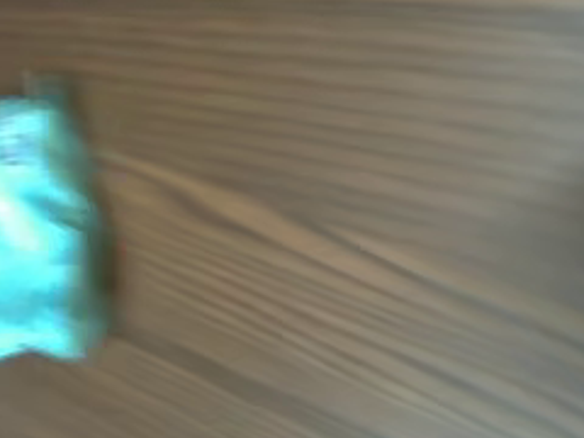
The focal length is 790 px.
- Tell me the distance from the viewpoint to the surface at (422, 23).
A) 6 cm B) 26 cm C) 12 cm
- B) 26 cm
- At what distance from the camera does the surface at (200, 10) appear?
A) 63 cm B) 30 cm
- B) 30 cm
- Estimate the distance that separates the surface at (193, 273) and the surface at (42, 225).
A) 6 cm B) 3 cm C) 13 cm
- A) 6 cm
- Is the surface at (49, 79) in excess of 21 cm from the lens?
A) No B) Yes
- B) Yes
- Estimate the distance from the camera to the surface at (575, 371).
A) 26 cm B) 38 cm C) 17 cm D) 11 cm
- A) 26 cm
- the surface at (42, 225) further than 50 cm from cam
A) No B) Yes
- A) No
- distance the surface at (422, 23) and the surface at (575, 371)
A) 27 cm B) 56 cm C) 13 cm
- C) 13 cm
